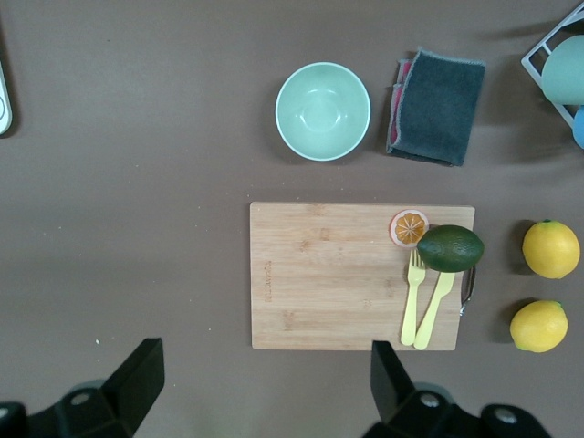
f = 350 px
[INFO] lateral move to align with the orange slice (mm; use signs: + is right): 181
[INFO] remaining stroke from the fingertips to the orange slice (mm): 353
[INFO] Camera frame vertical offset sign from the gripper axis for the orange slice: up
